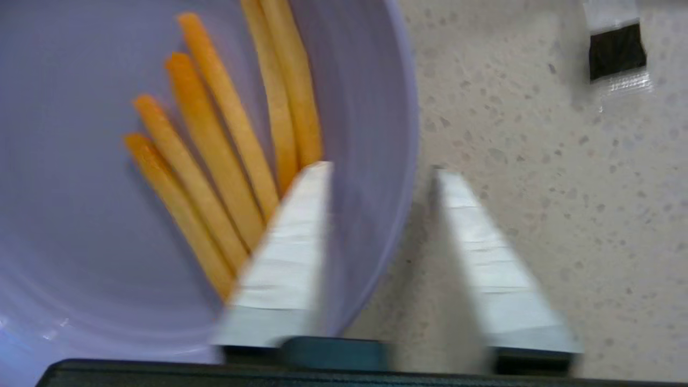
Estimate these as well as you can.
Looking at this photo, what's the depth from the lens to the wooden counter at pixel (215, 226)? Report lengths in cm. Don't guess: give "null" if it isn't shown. null
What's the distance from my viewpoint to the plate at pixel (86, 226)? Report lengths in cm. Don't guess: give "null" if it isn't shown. 14.9 centimeters.
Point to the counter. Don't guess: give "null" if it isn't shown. (537, 162)
